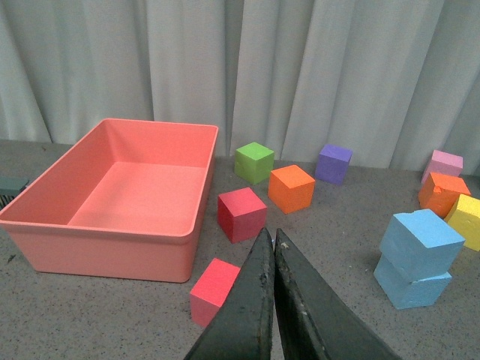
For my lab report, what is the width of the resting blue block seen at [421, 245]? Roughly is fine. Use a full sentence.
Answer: A grasp on the resting blue block seen at [421, 245] requires a jaw opening of about 9 cm.
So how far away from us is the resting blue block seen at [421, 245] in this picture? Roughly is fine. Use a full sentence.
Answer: The camera sees the resting blue block seen at [421, 245] at a depth of 34 cm.
